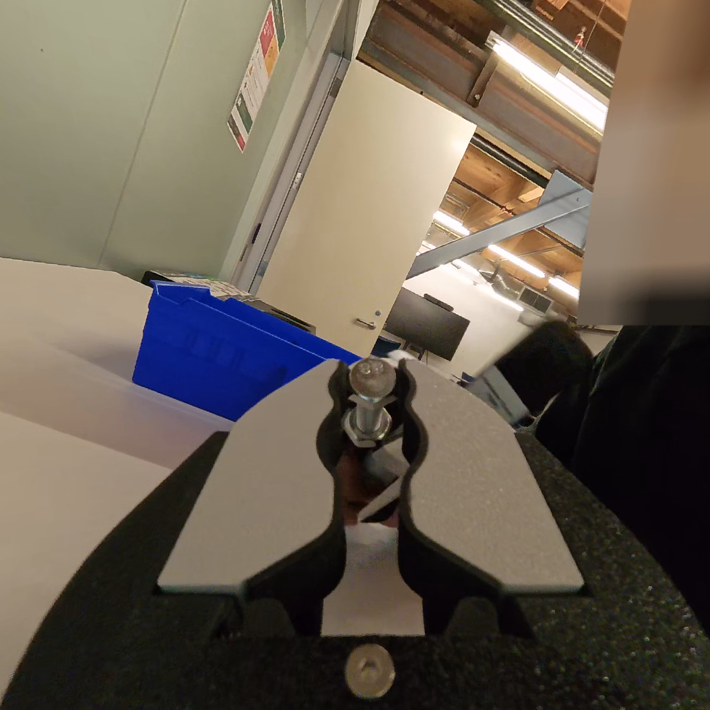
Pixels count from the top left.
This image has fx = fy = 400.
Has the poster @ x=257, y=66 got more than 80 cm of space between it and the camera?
Yep
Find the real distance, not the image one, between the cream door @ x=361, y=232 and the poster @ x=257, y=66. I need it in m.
Straight line: 1.520 m.
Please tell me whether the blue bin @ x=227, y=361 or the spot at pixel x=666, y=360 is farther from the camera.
Farther: the blue bin @ x=227, y=361
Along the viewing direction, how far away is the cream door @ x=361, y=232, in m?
Depth: 2.945 m.
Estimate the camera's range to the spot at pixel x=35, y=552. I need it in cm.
That's 17.4 cm.
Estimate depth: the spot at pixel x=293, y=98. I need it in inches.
About 77.9 in.
